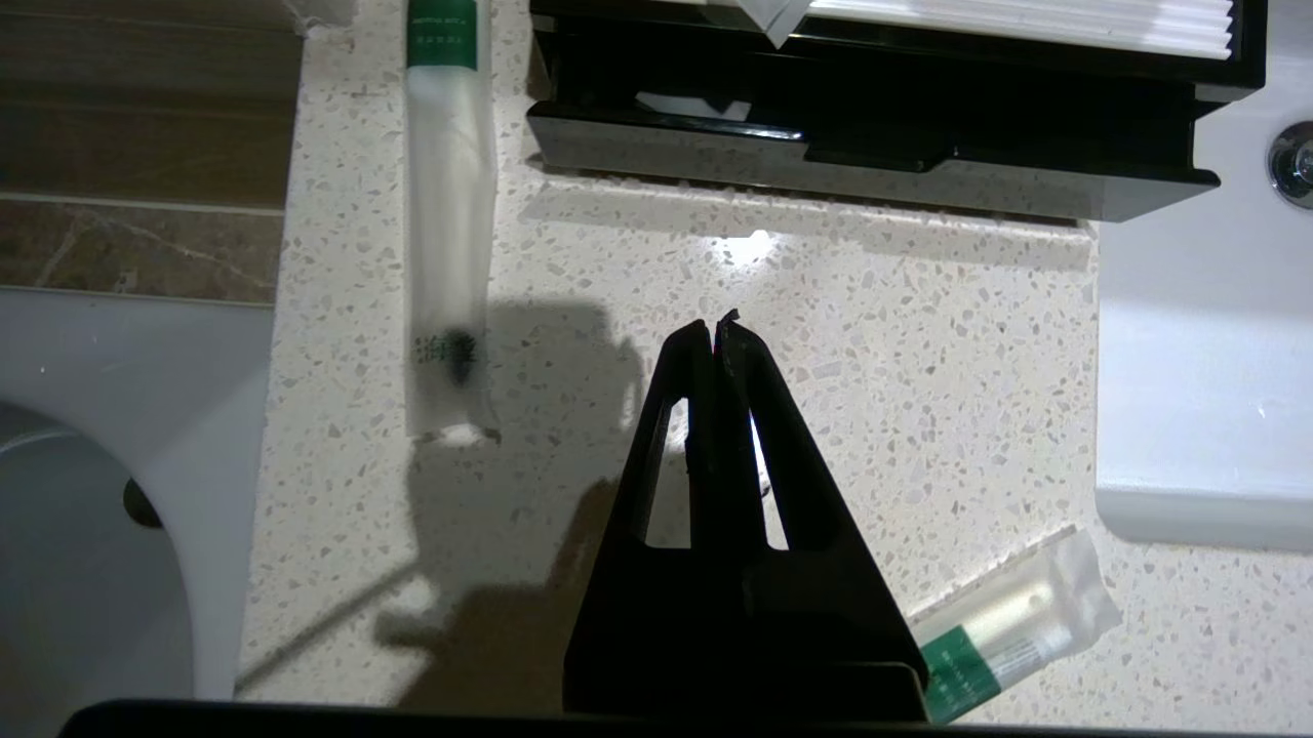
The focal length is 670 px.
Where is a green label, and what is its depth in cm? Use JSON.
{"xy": [458, 49], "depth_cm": 24.4}
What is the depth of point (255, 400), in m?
0.475
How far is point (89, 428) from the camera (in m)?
0.471
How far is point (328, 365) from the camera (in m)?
0.248
